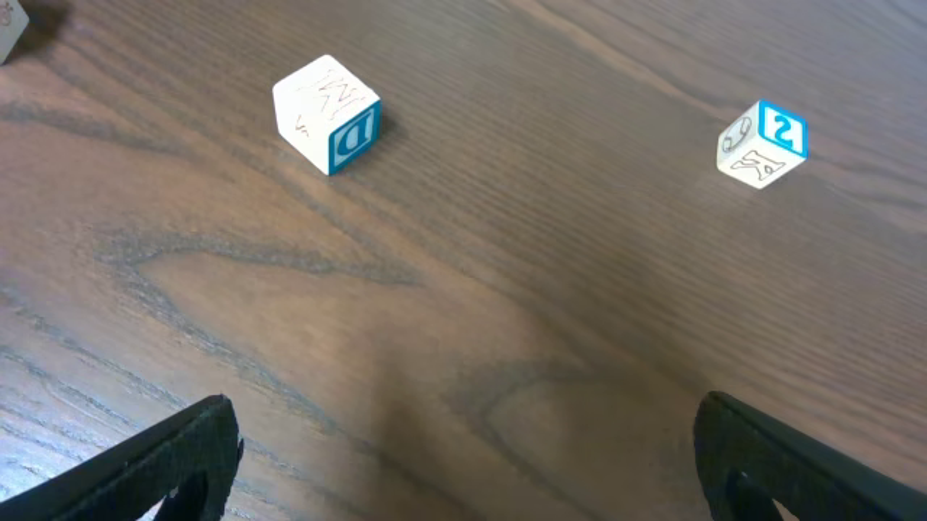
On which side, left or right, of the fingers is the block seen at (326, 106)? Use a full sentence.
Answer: Horizontally, the block seen at (326, 106) is offset from the gripper to the left.
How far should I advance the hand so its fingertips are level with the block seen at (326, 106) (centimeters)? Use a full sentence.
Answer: Moving straight along its axis, the tool tip reaches the level of the block seen at (326, 106) after 11.2 cm.
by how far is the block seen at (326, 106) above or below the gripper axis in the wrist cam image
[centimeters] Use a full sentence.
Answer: In the gripper's frame, the block seen at (326, 106) sits relative to its pointing line, up or down, at 5.0 cm up.
